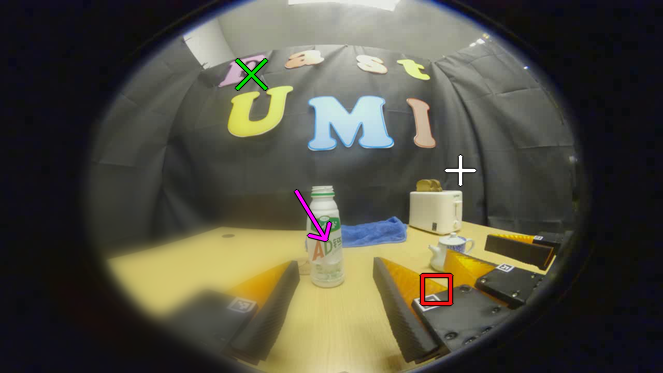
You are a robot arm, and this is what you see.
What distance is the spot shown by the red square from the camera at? 7 centimetres.
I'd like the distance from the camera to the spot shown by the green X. 66 centimetres.
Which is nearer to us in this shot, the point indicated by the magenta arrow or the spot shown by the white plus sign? The point indicated by the magenta arrow.
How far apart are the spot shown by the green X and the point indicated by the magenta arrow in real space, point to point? 106 centimetres.
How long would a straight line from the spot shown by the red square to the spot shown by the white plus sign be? 93 centimetres.
